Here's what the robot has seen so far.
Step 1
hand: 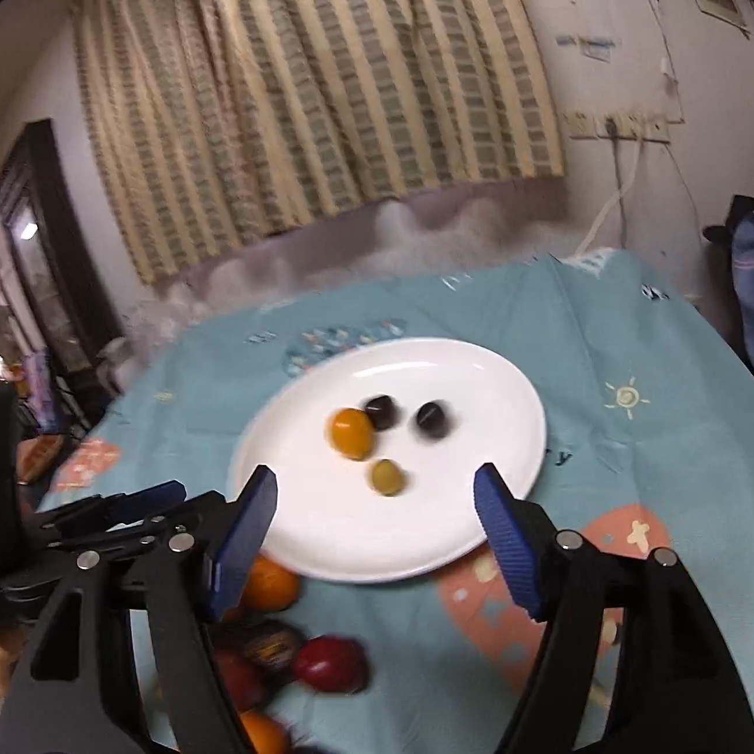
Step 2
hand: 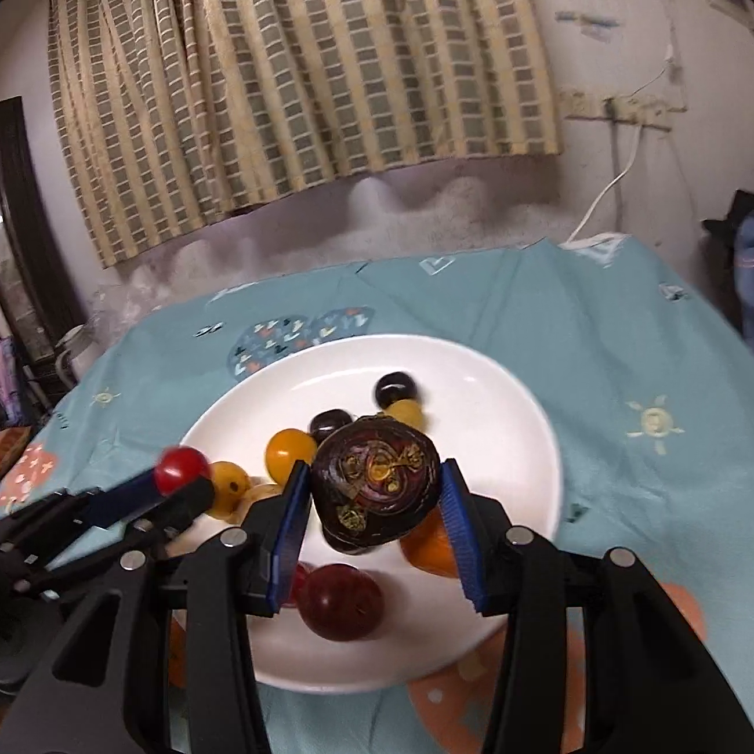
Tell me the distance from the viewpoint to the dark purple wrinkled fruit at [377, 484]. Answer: Roughly 108 millimetres from the viewpoint.
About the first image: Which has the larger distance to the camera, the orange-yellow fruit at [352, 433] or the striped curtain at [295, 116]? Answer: The striped curtain is deeper.
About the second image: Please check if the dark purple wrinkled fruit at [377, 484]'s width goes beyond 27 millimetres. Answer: Yes
